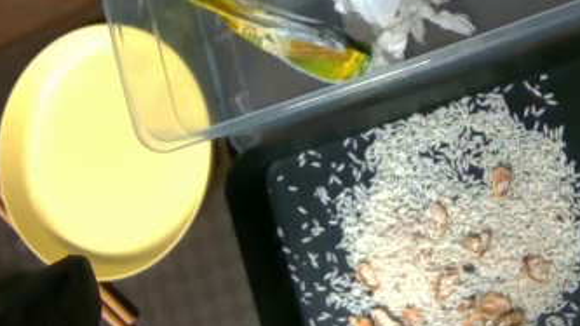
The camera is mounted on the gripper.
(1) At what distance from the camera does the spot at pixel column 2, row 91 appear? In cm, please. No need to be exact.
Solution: 49
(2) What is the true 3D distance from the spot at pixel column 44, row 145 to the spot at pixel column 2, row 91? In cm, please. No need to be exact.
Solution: 6
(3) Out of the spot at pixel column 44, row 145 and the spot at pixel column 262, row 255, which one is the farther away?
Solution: spot at pixel column 44, row 145
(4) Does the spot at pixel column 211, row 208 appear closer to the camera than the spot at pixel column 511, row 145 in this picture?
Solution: No.
